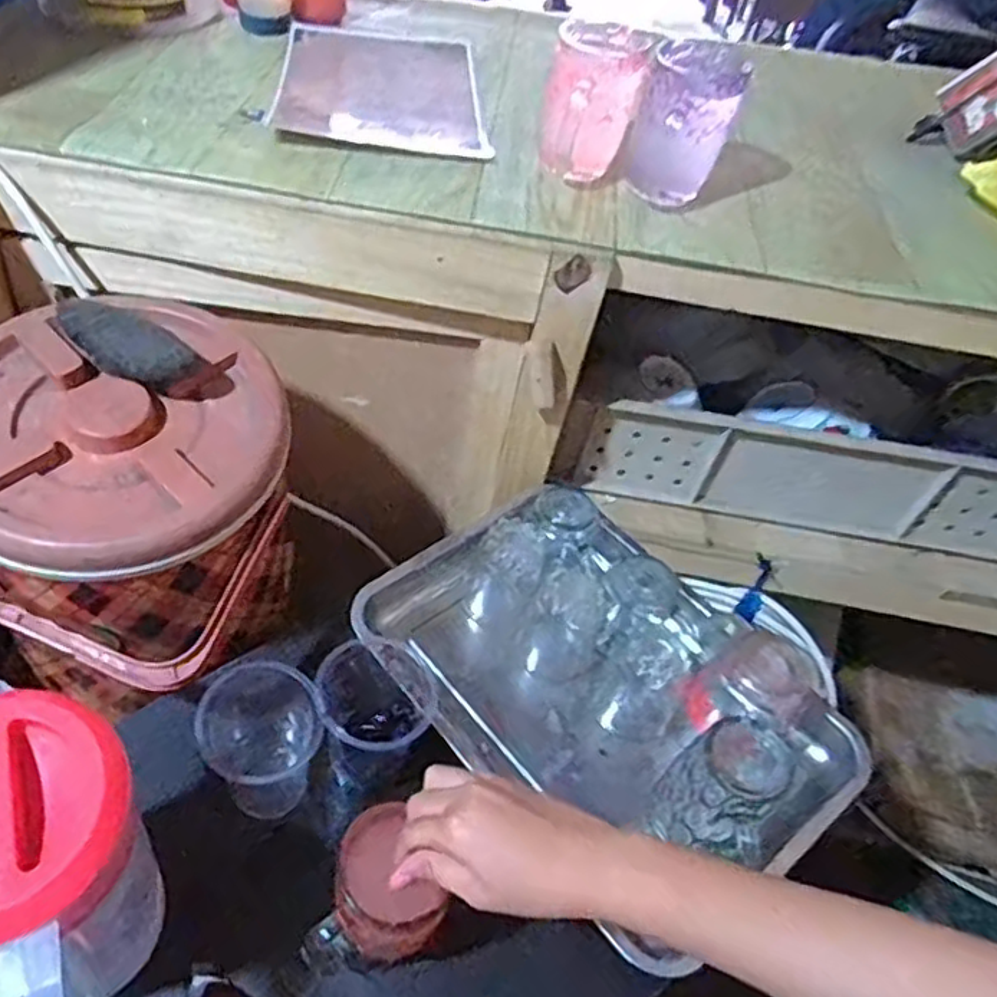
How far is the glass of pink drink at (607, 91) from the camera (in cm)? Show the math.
Opposite edges: (612, 22), (567, 184)
True size ≈ 14.9 cm
Size in the image = √((612 - 567)² + (184 - 22)²) = 168 px
Focal length ≈ 810 px
Distance from the camera = focal length · true size / size in the image = 810 · 14.9 / 168 = 71.8 cm
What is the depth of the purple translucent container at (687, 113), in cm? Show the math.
Opposite edges: (712, 39), (656, 207)
True size ≈ 15.2 cm
Size in the image = √((712 - 656)² + (207 - 39)²) = 177 px
Distance from the camera = focal length · true size / size in the image = 810 · 15.2 / 177 = 69.6 cm
